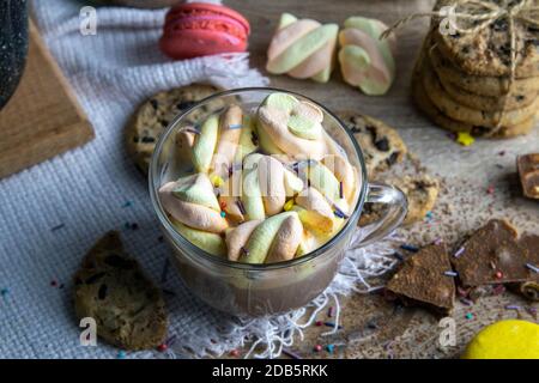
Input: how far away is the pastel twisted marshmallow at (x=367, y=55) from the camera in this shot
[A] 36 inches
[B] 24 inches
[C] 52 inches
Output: [B] 24 inches
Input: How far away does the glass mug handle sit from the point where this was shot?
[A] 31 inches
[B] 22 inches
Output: [B] 22 inches
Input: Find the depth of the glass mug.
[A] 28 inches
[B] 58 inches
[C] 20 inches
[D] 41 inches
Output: [C] 20 inches
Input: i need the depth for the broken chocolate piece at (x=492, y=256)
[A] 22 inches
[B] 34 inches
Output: [A] 22 inches
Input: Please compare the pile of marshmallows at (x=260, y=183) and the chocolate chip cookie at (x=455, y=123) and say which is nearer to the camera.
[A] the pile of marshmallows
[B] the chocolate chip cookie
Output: [A] the pile of marshmallows
